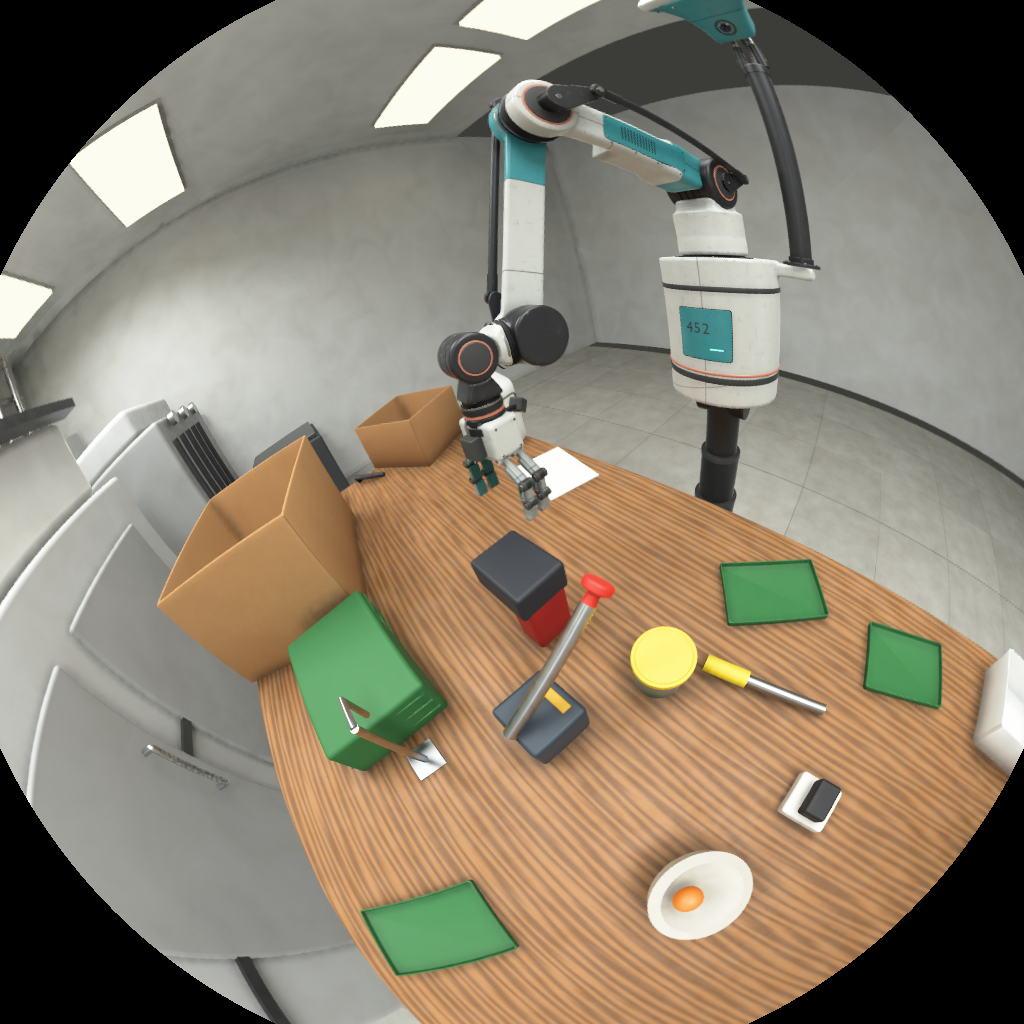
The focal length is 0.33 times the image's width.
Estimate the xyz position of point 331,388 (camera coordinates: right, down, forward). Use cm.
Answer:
(-176.4, -120.7, 285.0)

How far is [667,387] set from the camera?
2.99 metres

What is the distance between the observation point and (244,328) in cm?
205.9

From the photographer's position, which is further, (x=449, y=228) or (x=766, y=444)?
(x=449, y=228)

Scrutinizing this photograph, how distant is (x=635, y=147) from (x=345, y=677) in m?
1.03

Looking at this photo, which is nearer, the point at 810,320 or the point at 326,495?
the point at 326,495

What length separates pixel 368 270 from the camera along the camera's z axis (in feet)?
8.35

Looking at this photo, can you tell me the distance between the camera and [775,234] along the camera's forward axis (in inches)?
73.43

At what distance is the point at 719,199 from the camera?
37.4cm

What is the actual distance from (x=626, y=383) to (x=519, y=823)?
3638 millimetres

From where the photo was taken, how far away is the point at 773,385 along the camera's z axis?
593mm

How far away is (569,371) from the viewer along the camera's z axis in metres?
3.95

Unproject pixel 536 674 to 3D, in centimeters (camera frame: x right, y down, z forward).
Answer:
(3.6, 23.8, 45.8)

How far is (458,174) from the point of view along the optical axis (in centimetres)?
247.5

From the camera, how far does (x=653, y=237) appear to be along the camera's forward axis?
296.7 cm

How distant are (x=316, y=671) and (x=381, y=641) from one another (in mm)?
155

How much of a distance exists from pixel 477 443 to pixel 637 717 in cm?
48.6

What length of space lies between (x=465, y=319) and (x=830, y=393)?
13.472 feet

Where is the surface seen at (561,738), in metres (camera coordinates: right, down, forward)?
(0.067, 0.306, 0.386)

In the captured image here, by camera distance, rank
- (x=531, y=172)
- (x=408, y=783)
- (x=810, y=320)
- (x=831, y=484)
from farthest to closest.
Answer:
(x=810, y=320)
(x=831, y=484)
(x=408, y=783)
(x=531, y=172)

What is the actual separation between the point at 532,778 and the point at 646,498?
66.6cm

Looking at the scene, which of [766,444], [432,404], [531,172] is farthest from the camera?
[766,444]

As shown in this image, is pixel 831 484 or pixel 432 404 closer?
pixel 432 404
